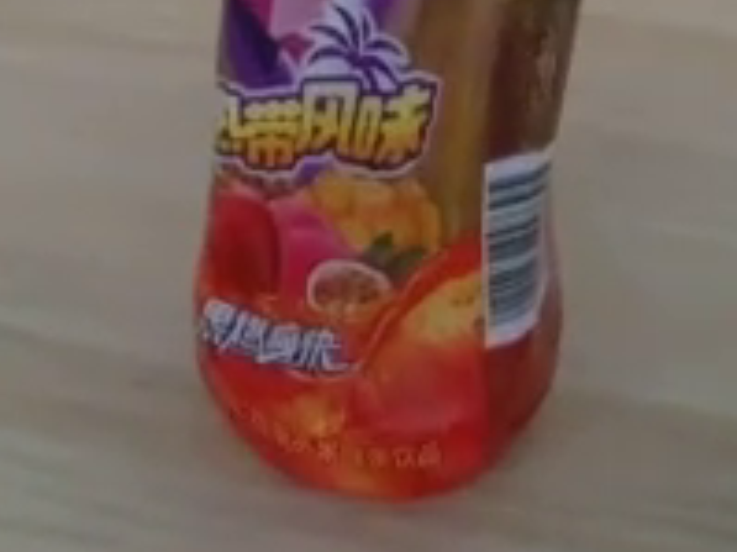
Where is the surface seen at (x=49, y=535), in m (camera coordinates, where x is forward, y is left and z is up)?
(0.224, 0.058, -0.046)

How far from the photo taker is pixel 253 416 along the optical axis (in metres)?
0.21

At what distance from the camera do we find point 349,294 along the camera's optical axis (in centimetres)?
18.5

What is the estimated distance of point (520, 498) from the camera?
23.6 centimetres

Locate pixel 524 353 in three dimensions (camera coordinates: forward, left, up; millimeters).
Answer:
(206, -25, -12)

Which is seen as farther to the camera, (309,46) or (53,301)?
(53,301)

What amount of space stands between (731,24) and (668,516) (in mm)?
177

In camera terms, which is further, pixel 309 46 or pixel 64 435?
pixel 64 435

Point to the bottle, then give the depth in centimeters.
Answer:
(394, 31), 15.2 centimeters

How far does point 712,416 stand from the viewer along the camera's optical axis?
25.2cm

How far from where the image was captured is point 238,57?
16.5 cm

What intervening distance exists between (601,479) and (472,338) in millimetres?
60

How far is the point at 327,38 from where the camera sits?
0.507 ft

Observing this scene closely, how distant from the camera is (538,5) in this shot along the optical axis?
6.21 inches

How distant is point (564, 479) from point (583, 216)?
0.251ft

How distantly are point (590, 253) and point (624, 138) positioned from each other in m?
0.05

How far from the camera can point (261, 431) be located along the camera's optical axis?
0.21 metres
